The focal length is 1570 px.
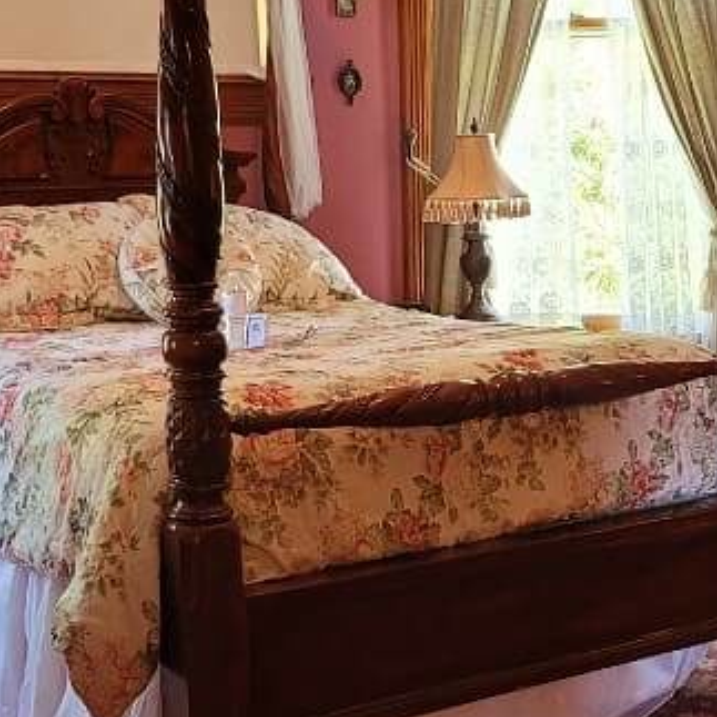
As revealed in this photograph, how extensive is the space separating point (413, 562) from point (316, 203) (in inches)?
91.2

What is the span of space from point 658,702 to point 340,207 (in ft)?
8.28

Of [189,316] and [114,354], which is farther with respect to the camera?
[114,354]

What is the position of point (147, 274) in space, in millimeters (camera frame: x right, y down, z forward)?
(-600, -240, 4432)

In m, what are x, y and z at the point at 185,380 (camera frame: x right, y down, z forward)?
(-0.31, 0.04, 2.79)

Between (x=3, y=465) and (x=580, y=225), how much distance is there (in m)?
3.10

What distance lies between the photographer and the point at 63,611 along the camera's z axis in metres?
2.86

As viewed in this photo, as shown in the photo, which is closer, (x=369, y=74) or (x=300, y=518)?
(x=300, y=518)

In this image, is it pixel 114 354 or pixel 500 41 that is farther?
pixel 500 41

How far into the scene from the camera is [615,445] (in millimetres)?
3423

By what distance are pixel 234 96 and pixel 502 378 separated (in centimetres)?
244

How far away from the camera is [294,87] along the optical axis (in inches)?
200

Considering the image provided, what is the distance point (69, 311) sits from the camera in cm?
438

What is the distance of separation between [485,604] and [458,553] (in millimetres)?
131

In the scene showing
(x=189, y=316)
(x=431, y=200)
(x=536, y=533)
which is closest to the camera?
(x=189, y=316)

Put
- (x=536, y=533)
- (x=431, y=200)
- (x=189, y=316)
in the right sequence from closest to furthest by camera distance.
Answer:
1. (x=189, y=316)
2. (x=536, y=533)
3. (x=431, y=200)

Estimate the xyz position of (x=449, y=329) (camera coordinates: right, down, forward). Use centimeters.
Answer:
(24, -8, 414)

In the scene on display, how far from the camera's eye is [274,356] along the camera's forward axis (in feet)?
12.2

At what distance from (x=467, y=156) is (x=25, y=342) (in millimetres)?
1832

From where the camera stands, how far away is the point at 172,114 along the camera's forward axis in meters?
2.77

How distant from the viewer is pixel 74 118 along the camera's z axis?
16.2 feet

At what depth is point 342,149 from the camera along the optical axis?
222 inches

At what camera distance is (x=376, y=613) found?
3.06 meters
